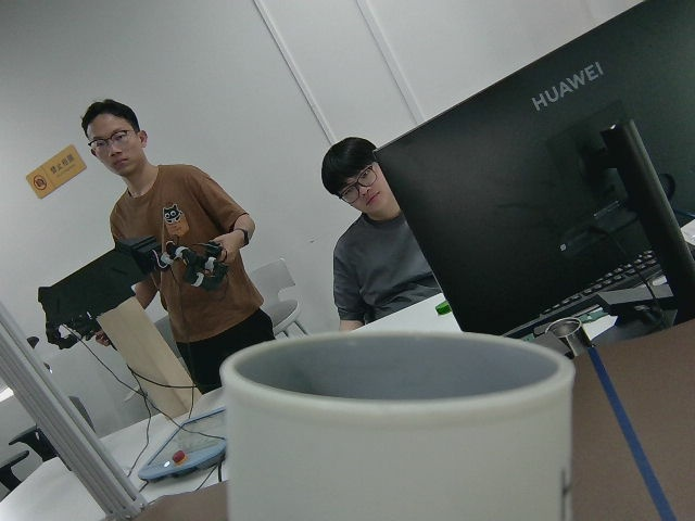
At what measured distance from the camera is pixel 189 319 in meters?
1.913

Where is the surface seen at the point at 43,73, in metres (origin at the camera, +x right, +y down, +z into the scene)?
(-1.629, -0.993, 2.673)

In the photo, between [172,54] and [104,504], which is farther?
[172,54]

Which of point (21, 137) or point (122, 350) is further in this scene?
point (21, 137)

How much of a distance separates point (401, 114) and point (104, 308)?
5.203ft

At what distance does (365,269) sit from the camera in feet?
5.212

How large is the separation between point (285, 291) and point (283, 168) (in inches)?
25.85

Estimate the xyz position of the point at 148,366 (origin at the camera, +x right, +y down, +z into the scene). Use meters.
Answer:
(-0.624, 0.335, 1.562)

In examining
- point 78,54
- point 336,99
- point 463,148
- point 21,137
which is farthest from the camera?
point 21,137

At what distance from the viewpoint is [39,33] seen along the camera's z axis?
259.9 cm

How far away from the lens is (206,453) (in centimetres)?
114.3

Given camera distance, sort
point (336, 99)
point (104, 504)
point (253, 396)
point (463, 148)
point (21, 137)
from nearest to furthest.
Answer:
point (253, 396)
point (463, 148)
point (104, 504)
point (336, 99)
point (21, 137)

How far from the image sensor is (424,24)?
7.469 feet

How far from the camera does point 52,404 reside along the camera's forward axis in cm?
80.3

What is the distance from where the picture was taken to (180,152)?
2.693 meters

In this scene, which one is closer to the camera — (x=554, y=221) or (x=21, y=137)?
(x=554, y=221)

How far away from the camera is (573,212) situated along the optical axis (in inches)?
27.24

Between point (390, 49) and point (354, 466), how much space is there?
245.2 centimetres

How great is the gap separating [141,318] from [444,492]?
1.621 m

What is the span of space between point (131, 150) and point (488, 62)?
1.591 metres

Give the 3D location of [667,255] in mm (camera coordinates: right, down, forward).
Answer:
(402, -4, 633)

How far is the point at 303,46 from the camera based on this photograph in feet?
7.853

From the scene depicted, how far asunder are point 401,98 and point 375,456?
244.4 cm
